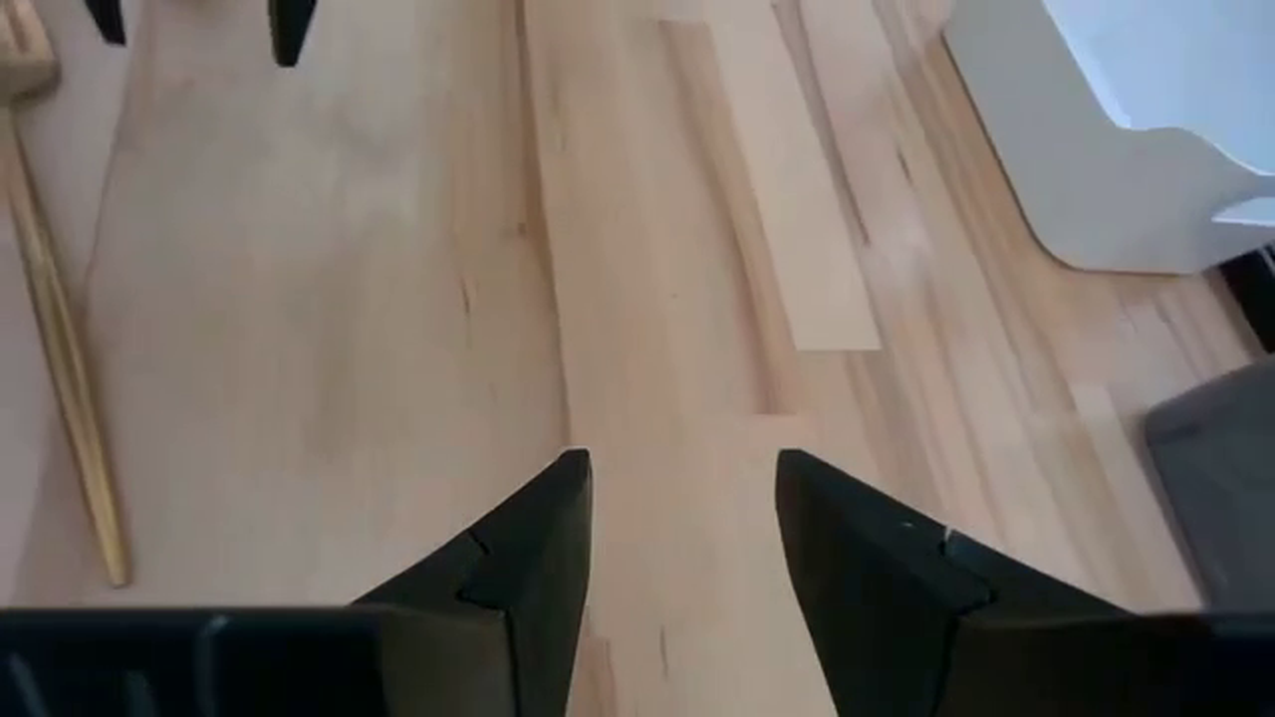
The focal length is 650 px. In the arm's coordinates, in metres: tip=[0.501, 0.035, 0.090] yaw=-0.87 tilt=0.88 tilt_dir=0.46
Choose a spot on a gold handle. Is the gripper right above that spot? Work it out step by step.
Gold handle: at (64, 355)
Spot straight below the gripper: (577, 572)
Gap right in the picture ≈ -0.145 m
Gap up in the picture ≈ 0.047 m
Picture right, in the arm's axes = (cos(yaw), sin(yaw)) = (cos(-0.87), sin(-0.87)) = (0.645, -0.764)
Picture up, in the arm's axes = (-sin(yaw), cos(yaw)) = (0.764, 0.645)
Move = gap right * picture right + gap up * picture up = -0.145 * (0.645, -0.764) + 0.047 * (0.764, 0.645) = (-0.058, 0.141) m
New position = tip + move = (0.501, 0.035) + (-0.058, 0.141) = (0.443, 0.176) m
Length of the move = sqrt((-0.058)^2 + 0.141^2) = 0.152 m
Lined up (within 0.02 m)? 0.152 >= 0.02, so no
